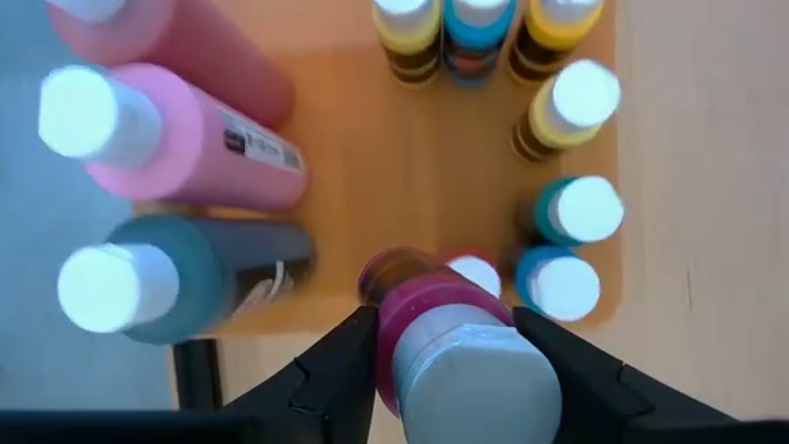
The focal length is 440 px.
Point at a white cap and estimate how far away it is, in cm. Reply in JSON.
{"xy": [117, 278], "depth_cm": 13.5}
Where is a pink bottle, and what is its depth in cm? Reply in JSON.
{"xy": [169, 147], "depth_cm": 15.5}
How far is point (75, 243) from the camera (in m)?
1.223
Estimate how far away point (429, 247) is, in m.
0.288
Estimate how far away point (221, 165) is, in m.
0.174
